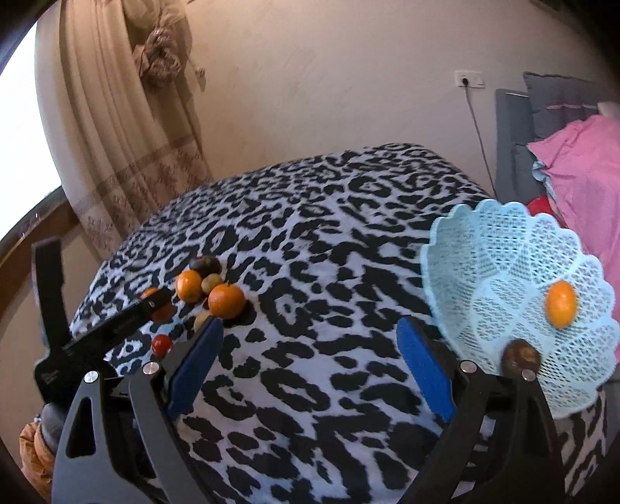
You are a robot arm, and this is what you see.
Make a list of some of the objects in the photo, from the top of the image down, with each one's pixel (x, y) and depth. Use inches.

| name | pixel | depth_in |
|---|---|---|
| dark brown round fruit | [205, 265] | 11.3 |
| small tan round fruit | [212, 280] | 10.4 |
| orange fruit | [188, 289] | 10.2 |
| orange fruit | [225, 301] | 8.9 |
| orange fruit | [164, 314] | 8.4 |
| red cherry tomato | [161, 344] | 8.1 |

